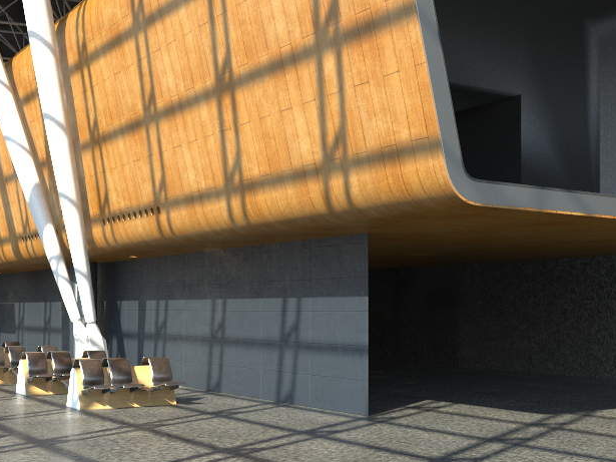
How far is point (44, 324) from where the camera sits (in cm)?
2757

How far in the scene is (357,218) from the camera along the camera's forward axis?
504 inches

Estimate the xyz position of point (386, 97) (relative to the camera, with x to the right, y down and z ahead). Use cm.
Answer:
(97, -166, 1140)

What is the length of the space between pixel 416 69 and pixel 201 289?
967cm

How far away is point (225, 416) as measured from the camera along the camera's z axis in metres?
14.3

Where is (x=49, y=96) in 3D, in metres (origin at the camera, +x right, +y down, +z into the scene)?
(-5.49, -2.86, 18.61)

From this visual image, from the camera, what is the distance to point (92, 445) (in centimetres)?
1105

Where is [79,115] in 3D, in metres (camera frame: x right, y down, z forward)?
(-4.94, -2.50, 18.97)

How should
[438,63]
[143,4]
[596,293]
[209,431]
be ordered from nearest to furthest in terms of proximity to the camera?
[438,63], [209,431], [143,4], [596,293]

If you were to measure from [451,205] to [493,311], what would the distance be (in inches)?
625

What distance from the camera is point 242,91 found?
1388 centimetres

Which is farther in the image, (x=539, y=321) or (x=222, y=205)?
(x=539, y=321)

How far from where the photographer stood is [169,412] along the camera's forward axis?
14764mm

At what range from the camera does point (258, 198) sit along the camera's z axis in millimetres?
14117

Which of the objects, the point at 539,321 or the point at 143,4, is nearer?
the point at 143,4

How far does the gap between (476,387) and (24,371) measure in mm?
10046

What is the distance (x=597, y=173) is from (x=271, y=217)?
10960mm

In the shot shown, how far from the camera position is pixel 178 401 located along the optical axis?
16567 millimetres

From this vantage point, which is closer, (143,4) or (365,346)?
(365,346)

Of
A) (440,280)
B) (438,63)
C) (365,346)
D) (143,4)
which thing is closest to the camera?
(438,63)

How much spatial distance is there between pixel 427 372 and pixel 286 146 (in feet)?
44.1

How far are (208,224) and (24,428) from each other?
4.93m

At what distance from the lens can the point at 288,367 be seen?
1644 centimetres
